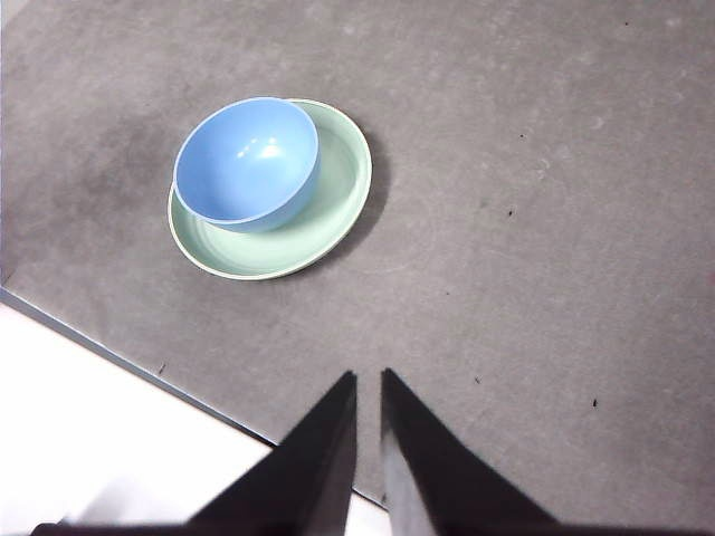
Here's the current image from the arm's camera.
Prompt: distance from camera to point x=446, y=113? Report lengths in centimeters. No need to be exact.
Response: 49

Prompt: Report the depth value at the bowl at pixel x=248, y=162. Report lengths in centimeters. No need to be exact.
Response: 49

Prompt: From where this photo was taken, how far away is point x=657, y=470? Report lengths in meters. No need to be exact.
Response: 0.33

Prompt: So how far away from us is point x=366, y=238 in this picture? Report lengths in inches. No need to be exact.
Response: 18

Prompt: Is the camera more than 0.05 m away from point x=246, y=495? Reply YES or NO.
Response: YES

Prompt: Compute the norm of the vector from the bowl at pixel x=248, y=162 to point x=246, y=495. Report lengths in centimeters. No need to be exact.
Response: 45

